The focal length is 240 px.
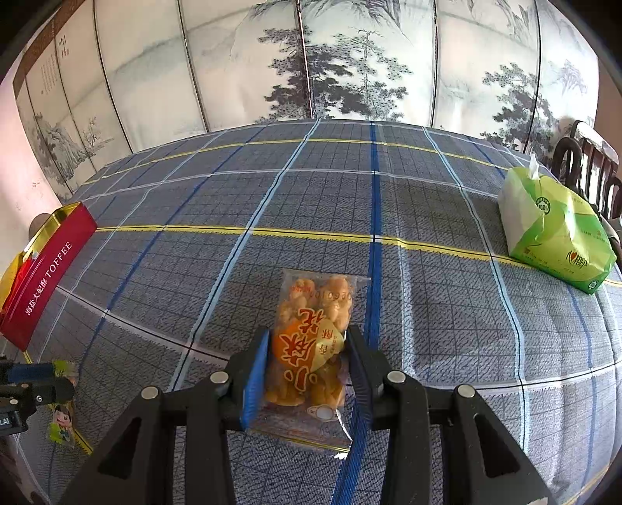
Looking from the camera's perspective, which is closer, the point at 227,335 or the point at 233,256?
the point at 227,335

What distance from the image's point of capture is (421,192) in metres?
0.21

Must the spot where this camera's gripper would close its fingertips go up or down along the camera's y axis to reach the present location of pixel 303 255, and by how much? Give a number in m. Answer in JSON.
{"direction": "up", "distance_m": 0.046}

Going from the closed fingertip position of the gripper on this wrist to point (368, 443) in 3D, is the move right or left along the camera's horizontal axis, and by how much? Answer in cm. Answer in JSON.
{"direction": "right", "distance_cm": 2.8}

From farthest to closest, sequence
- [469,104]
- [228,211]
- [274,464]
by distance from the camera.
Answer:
[469,104]
[228,211]
[274,464]

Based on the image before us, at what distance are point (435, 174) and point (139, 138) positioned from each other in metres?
1.34

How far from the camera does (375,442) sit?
0.09 metres

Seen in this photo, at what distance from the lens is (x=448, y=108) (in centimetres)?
66.8

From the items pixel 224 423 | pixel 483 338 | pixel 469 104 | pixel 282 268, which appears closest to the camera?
pixel 224 423

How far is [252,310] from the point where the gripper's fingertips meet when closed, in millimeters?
40

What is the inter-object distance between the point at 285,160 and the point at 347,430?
295mm

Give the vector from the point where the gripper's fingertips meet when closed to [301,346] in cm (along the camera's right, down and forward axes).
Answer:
(-0.3, -0.2, -2.7)

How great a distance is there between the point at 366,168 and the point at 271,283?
0.18 metres

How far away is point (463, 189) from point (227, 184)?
27.4cm

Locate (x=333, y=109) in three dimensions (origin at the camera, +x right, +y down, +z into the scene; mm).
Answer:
(101, -602, 753)

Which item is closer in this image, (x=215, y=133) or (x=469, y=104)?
(x=215, y=133)

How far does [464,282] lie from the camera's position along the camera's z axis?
14.1 centimetres

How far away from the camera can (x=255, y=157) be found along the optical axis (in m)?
0.30

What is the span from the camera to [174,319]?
5.73 inches

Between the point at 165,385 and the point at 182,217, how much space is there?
0.572 ft

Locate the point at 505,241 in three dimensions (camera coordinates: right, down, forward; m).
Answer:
(0.183, -0.025, 0.162)

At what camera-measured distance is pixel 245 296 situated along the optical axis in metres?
0.15

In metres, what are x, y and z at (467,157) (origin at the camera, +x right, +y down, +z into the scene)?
(0.250, -0.174, 0.280)

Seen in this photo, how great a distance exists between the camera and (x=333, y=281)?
12.8 centimetres

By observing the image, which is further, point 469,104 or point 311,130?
point 469,104

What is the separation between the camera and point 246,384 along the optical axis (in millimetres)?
74

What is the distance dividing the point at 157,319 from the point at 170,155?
41.4 cm
